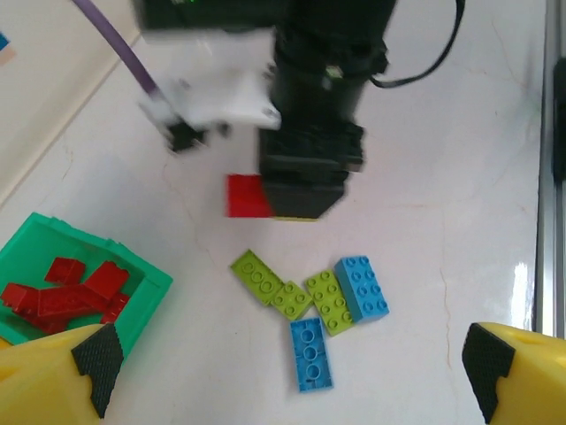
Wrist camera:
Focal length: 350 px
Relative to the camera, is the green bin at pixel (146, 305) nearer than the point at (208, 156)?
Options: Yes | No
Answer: Yes
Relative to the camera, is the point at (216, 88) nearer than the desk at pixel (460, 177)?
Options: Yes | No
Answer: Yes
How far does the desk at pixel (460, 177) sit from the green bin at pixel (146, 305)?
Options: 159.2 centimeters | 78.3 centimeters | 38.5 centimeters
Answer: 38.5 centimeters
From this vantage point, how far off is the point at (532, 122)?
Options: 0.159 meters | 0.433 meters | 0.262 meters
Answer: 0.433 meters
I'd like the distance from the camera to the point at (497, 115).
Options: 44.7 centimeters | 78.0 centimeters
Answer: 44.7 centimeters
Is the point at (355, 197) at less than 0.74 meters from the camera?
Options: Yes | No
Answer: Yes
